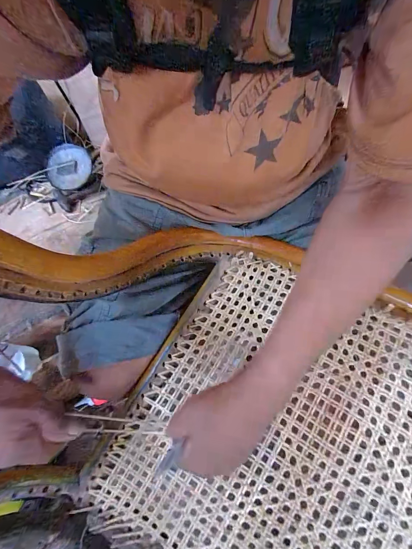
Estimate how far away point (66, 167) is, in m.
0.531
